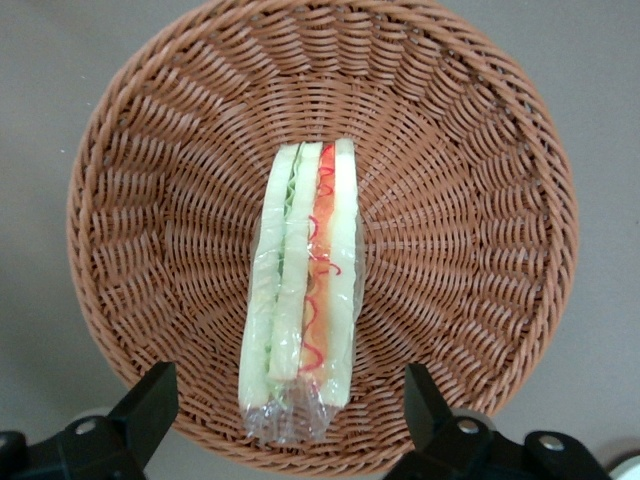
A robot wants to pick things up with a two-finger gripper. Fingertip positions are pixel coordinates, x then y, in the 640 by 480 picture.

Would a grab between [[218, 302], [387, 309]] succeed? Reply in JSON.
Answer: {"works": true}

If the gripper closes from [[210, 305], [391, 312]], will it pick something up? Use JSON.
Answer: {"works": true}

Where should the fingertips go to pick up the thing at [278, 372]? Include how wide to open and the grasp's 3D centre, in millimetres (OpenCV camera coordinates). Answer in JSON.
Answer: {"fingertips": [[213, 296], [392, 300]], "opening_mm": 85, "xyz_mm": [-10, 25, 184]}

